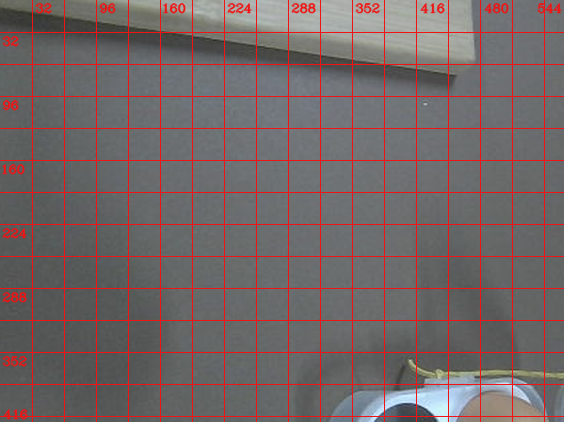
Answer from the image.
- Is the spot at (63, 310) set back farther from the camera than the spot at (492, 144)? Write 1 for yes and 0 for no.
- 0
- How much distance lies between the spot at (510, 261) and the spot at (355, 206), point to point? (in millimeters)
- approx 98 mm
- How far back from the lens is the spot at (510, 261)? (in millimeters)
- Its depth is about 340 mm.
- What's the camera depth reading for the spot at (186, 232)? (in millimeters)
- The spot at (186, 232) sits about 282 mm away.
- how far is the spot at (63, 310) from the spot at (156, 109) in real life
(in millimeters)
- Just about 95 mm.
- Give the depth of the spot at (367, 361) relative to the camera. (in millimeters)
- About 299 mm from the camera.
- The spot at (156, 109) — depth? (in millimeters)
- Maybe 289 mm.
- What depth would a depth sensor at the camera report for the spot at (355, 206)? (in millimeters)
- About 313 mm.
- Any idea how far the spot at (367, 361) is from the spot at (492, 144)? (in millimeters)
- Around 145 mm, point to point.
